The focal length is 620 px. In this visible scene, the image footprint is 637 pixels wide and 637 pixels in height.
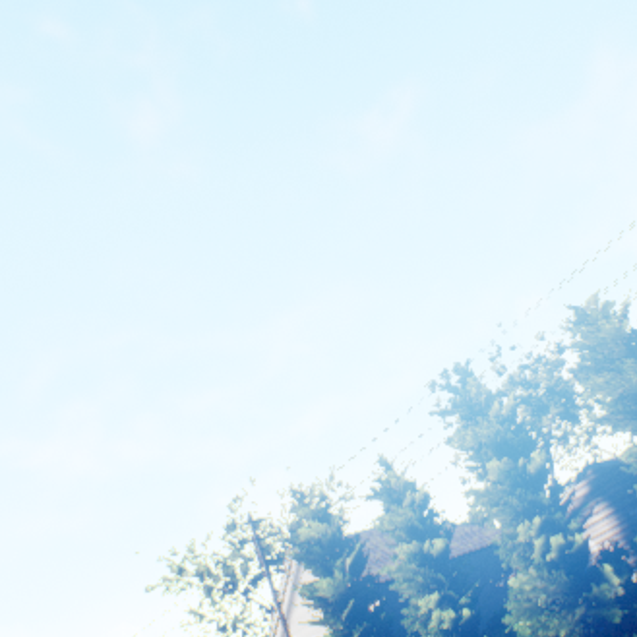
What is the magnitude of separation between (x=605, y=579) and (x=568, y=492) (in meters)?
4.90

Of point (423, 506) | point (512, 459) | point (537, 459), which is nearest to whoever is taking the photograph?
point (537, 459)

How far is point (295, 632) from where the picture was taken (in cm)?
3729

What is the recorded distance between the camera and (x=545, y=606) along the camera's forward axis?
19457 millimetres

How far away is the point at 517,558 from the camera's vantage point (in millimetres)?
19242

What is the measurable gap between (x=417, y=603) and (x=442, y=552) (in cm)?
217

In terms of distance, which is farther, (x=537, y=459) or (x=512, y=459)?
(x=512, y=459)

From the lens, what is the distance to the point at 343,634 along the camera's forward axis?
86.4 feet

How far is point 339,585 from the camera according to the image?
87.6 feet

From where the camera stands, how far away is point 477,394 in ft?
74.6

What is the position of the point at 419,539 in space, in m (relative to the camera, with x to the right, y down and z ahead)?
(4.21, 9.01, 24.37)

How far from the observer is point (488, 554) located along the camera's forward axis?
39.0 meters

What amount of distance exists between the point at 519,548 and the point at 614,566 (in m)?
3.36

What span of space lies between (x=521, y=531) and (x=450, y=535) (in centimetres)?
597

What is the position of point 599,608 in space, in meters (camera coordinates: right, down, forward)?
(8.89, 9.25, 17.91)

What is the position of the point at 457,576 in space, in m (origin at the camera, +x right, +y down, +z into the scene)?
(5.69, 10.41, 23.82)

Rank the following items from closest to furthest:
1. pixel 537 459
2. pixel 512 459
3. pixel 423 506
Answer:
pixel 537 459 < pixel 512 459 < pixel 423 506

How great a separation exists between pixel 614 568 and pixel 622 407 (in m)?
5.21

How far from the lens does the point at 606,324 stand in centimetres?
1796

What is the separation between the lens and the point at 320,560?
90.0 ft

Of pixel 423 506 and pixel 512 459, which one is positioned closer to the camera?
pixel 512 459

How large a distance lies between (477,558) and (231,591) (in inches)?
1204
